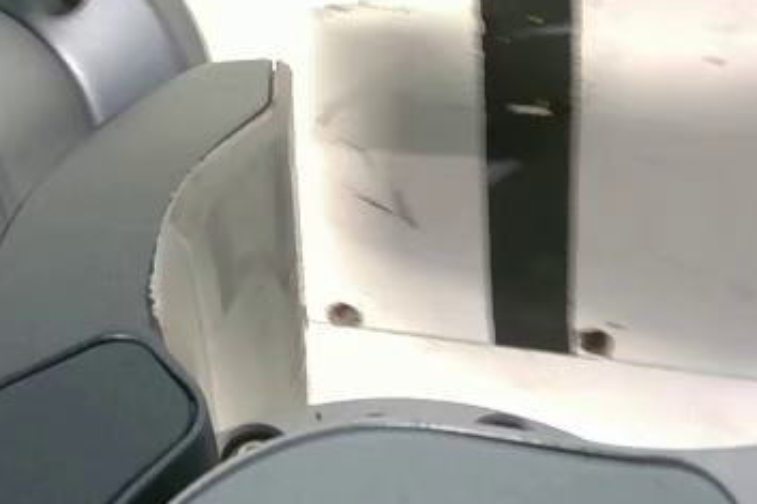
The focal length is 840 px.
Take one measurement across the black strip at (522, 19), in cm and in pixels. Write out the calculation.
Real size: about 1.8 cm
Opposite edges: (483, 19), (573, 19)
Size in the image = 573 - 483 = 90 px
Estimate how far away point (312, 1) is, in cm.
18.9
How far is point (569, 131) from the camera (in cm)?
18.4
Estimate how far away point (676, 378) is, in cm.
20.6
